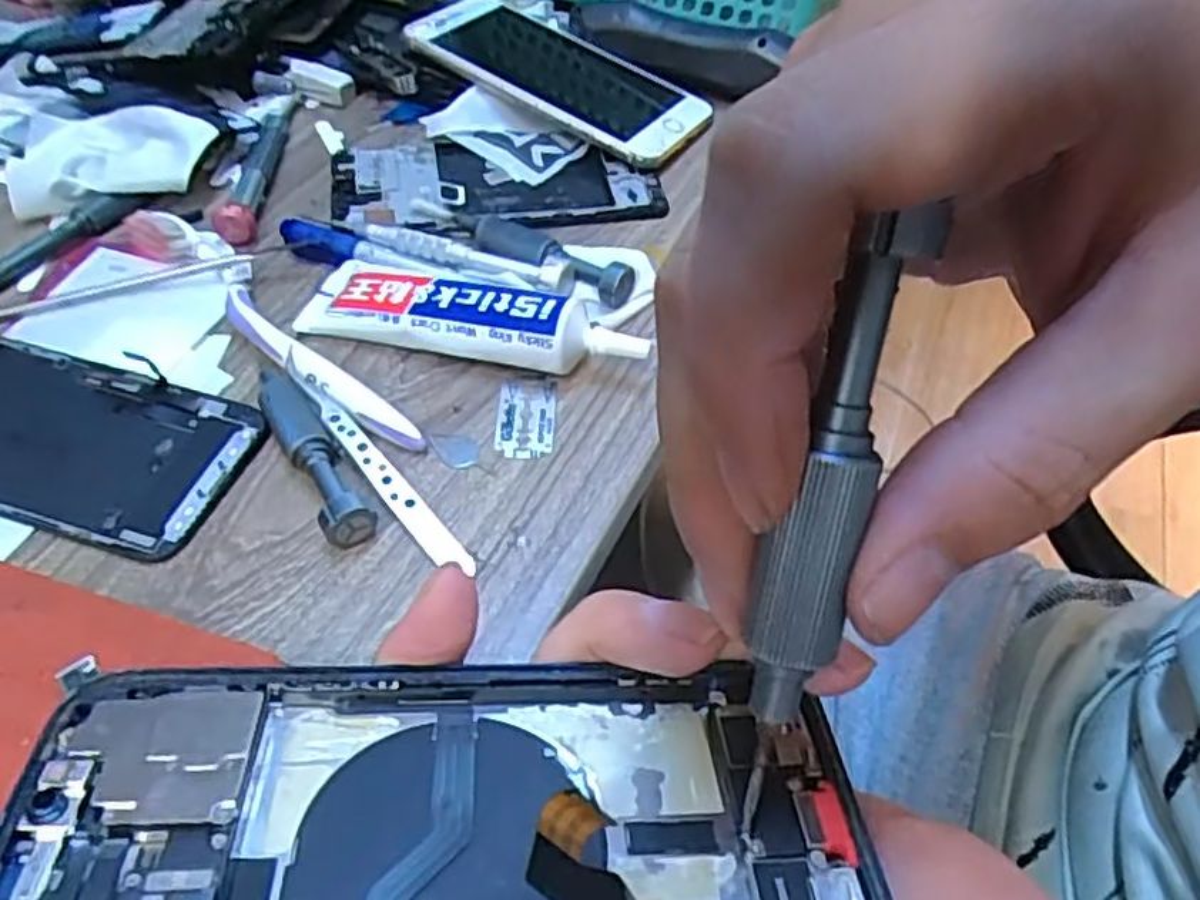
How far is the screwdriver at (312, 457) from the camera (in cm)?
31.7
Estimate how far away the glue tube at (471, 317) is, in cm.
35.7
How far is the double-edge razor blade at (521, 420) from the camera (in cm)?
34.0
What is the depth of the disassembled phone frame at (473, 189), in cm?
43.4
